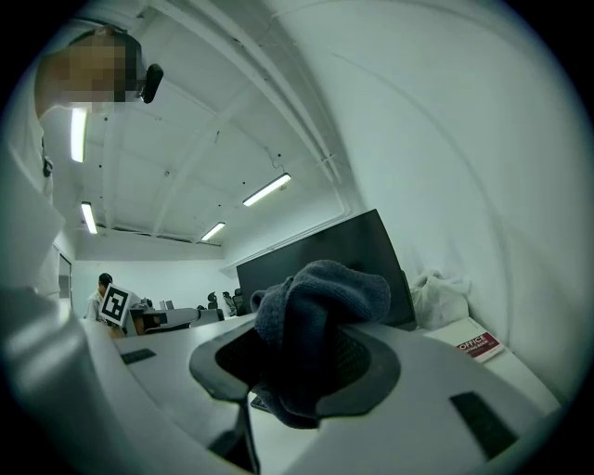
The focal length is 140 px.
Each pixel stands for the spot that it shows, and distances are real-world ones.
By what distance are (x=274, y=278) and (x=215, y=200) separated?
3.669 m

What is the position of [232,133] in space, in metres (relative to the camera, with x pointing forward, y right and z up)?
(1.827, -1.053, 1.783)

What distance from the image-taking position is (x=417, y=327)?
14.86 inches

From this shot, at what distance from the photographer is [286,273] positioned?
0.498 metres

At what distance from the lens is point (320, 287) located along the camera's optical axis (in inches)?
3.00

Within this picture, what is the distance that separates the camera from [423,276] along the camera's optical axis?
45.2 cm

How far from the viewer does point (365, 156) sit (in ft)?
4.020

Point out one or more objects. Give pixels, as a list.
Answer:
- cloth (320,316)

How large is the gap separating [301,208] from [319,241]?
355.3 centimetres

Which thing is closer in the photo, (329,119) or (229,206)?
(329,119)

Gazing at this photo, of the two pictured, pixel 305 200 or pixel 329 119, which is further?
pixel 305 200

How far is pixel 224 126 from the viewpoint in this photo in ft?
5.462

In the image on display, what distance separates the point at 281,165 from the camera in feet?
9.412

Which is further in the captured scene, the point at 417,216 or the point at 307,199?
the point at 307,199

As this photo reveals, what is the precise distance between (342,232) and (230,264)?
5118 millimetres

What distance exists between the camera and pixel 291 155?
8.781ft

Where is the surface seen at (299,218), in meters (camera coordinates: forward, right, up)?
(3.917, 0.062, 0.672)

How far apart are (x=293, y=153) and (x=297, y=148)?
13.0 centimetres
